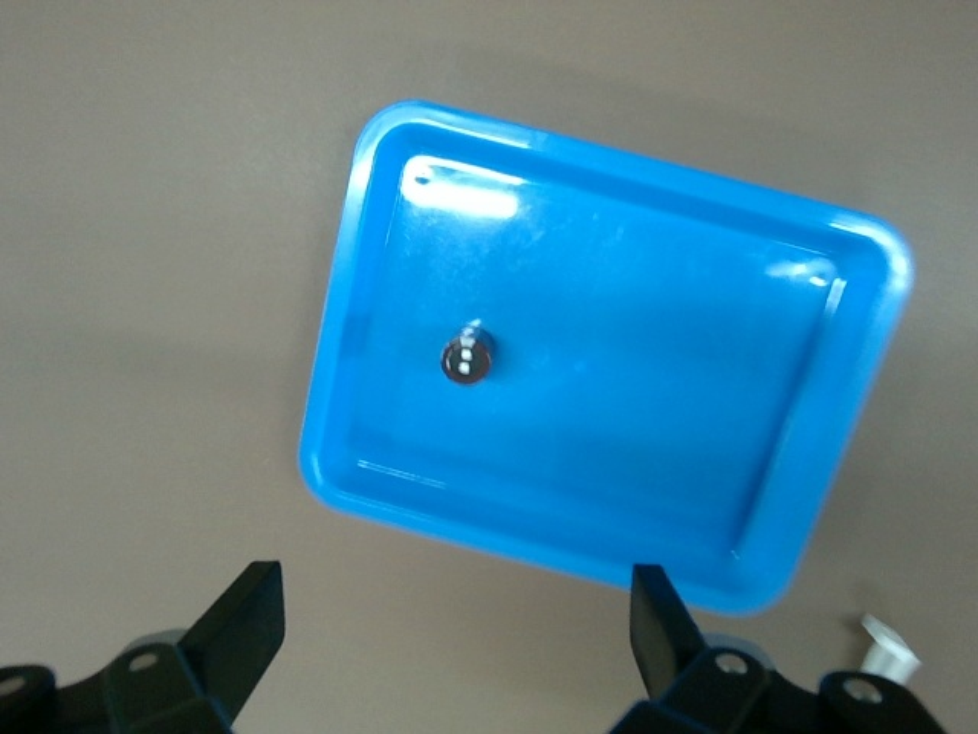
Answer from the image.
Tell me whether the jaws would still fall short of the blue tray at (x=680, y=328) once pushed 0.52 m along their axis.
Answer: no
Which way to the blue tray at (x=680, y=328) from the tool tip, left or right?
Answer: right
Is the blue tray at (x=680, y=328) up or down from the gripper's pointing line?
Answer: up
